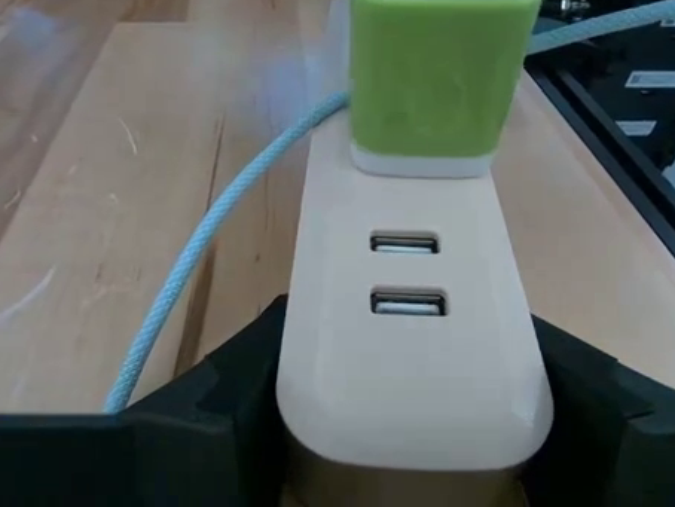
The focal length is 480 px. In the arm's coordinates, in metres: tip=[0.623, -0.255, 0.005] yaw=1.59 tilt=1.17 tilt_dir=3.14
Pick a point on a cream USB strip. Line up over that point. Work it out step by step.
Cream USB strip: at (411, 329)
Going straight down, the gripper lands at: (381, 328)
Gap right in the image ≈ 0.001 m
Gap up in the image ≈ -0.018 m
Image right, in the arm's axes = (cos(yaw), sin(yaw)) = (cos(1.59), sin(1.59)) = (-0.019, 1.000)
Image up, in the arm's axes = (-sin(yaw), cos(yaw)) = (-1.000, -0.019)
Move = gap right · image right + gap up · image up = 0.001 · (-0.019, 1.000) + (-0.018) · (-1.000, -0.019) = (0.018, 0.001) m
Goal = tip + move = (0.623, -0.255) + (0.018, 0.001) = (0.641, -0.254) m
Distance to move = √(0.018² + 0.001²) = 0.018 m
Already lined up (within 0.02 m)? 0.018 < 0.02, so yes
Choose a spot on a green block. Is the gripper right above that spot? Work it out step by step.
Green block: at (442, 63)
Going straight down, the gripper lands at: (381, 328)
Gap right in the image ≈ 0.007 m
Gap up in the image ≈ 0.026 m
Image right, in the arm's axes = (cos(yaw), sin(yaw)) = (cos(1.59), sin(1.59)) = (-0.019, 1.000)
Image up, in the arm's axes = (-sin(yaw), cos(yaw)) = (-1.000, -0.019)
Move = gap right · image right + gap up · image up = 0.007 · (-0.019, 1.000) + 0.026 · (-1.000, -0.019) = (-0.026, 0.007) m
Goal = tip + move = (0.623, -0.255) + (-0.026, 0.007) = (0.597, -0.248) m
Distance to move = √((-0.026)² + 0.007²) = 0.027 m
Lined up (within 0.02 m)? 0.027 ≥ 0.02, so no
